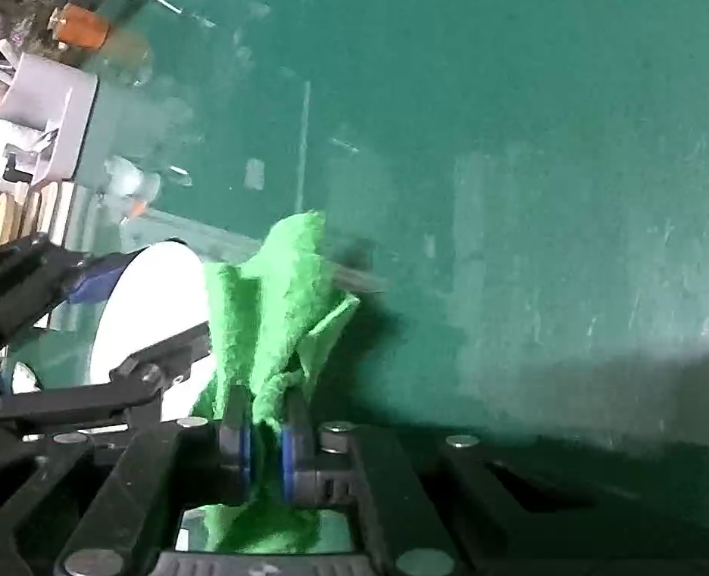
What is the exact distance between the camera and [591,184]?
0.508 feet

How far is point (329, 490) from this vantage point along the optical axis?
0.096m

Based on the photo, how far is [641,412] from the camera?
0.435 ft

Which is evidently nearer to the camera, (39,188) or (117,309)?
(117,309)

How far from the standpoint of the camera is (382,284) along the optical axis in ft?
0.676

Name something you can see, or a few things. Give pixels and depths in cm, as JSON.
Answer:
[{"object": "green cloth", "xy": [273, 314], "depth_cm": 15.9}]

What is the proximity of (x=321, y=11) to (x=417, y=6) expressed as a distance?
67mm

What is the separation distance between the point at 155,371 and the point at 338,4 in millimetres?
194

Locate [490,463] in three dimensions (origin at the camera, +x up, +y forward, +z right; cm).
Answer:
(-2.8, 8.5, 2.2)

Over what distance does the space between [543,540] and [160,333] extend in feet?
0.662

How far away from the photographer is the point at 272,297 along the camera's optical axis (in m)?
0.162

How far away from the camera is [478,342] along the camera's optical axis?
17.3 cm

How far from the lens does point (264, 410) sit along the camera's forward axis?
0.142 metres

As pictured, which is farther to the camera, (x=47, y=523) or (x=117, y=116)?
(x=117, y=116)

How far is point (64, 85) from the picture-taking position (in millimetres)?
494

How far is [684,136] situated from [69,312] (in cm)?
46.3

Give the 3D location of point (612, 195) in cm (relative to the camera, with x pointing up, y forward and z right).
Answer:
(2.5, 14.9, 7.5)

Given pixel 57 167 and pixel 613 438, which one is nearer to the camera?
pixel 613 438
